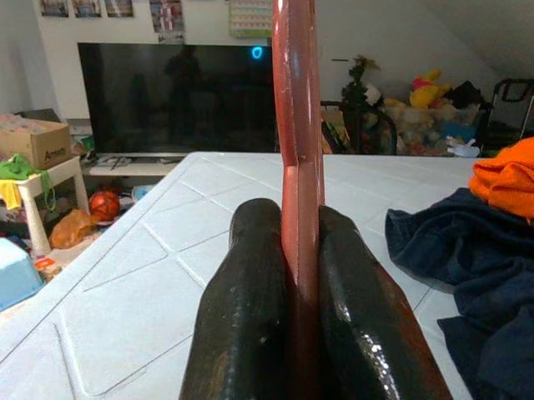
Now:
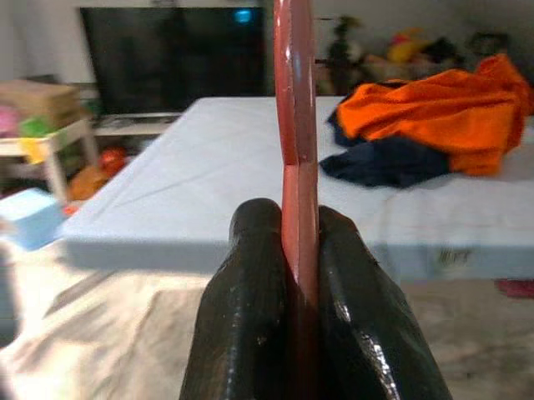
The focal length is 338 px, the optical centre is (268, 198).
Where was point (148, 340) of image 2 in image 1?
out of view
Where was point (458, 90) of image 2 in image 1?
out of view
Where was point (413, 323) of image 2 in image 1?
on the gripper
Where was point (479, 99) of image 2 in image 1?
out of view
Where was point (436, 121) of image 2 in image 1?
out of view
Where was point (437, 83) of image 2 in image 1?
out of view
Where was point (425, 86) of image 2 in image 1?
out of view
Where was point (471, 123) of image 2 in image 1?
out of view
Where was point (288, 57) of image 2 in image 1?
moved
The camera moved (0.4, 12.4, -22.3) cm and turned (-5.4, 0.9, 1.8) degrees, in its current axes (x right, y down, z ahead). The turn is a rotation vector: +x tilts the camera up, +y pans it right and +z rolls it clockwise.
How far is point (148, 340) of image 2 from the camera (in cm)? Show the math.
Match in image 1: out of view, so can't triangulate
Depth ≈ 107.8 cm
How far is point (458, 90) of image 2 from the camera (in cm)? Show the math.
Match in image 1: out of view, so can't triangulate
Depth ≈ 50.0 cm
